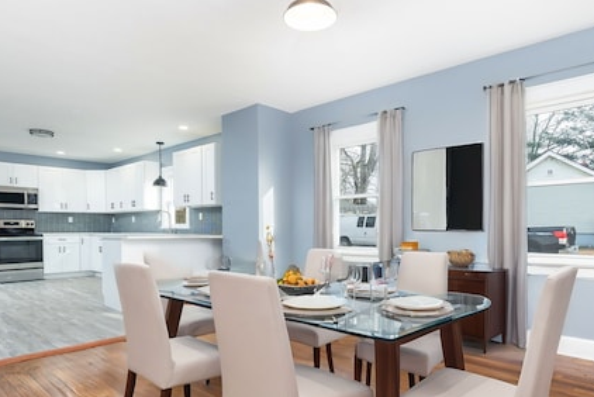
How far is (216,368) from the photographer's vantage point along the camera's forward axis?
202 cm

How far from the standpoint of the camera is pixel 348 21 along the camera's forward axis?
315cm

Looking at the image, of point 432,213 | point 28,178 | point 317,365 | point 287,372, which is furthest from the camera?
point 28,178

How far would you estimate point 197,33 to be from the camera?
337 centimetres

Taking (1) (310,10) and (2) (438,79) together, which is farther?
(2) (438,79)

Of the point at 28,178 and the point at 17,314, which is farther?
the point at 28,178

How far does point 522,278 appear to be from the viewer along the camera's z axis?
335 centimetres

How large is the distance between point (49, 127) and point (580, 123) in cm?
677

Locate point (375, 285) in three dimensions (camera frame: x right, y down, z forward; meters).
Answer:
(0.39, 0.43, 1.98)

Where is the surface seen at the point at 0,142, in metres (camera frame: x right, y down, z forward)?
(-5.11, -0.93, 7.50)

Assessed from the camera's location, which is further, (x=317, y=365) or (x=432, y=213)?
(x=432, y=213)

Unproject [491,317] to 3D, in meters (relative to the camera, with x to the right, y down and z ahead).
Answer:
(1.68, 1.03, 3.33)

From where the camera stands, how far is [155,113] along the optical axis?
5657 millimetres

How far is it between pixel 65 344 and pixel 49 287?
13.3ft

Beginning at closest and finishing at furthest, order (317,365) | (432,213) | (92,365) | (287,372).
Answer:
(287,372) → (317,365) → (92,365) → (432,213)

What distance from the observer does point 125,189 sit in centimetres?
839

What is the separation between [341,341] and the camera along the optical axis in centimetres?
382

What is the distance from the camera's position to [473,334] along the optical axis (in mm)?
3343

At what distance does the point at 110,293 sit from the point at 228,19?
401cm

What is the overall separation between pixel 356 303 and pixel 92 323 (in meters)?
3.86

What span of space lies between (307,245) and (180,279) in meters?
2.48

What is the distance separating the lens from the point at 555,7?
9.47 ft

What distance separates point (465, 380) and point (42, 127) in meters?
6.78
